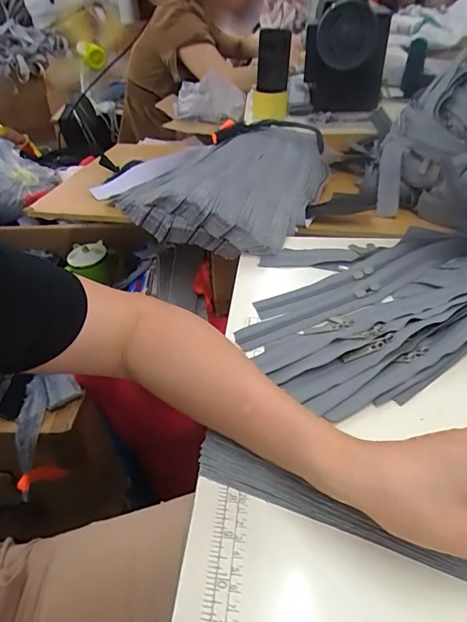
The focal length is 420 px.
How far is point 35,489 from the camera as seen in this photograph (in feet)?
2.484

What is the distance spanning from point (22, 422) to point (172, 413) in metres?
0.217

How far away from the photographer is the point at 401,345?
1.323 ft

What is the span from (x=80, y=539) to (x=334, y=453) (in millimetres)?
367

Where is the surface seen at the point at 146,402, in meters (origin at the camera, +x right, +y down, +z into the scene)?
(-0.139, 0.144, 0.666)

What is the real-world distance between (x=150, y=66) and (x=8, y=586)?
49.67 inches

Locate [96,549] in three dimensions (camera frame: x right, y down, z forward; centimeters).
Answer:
(-15.5, 27.0, 47.6)

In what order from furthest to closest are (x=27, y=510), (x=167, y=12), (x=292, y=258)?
1. (x=167, y=12)
2. (x=27, y=510)
3. (x=292, y=258)

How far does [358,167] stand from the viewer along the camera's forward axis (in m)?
0.796

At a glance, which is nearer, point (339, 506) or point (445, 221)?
point (339, 506)

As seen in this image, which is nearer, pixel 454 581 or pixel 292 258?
pixel 454 581

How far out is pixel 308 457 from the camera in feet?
0.885

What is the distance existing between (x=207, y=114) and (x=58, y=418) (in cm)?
76.1

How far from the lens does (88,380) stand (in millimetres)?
666

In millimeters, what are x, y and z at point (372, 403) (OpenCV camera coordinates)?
(123, 82, 371)

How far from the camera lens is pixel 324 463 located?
263 mm

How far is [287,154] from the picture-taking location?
27.64 inches

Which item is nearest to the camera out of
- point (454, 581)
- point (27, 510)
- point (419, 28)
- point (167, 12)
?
point (454, 581)

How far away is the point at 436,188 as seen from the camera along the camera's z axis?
592 millimetres

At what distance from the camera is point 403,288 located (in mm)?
480

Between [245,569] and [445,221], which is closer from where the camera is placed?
[245,569]

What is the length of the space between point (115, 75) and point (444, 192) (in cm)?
181.2

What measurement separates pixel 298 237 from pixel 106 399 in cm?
39.8
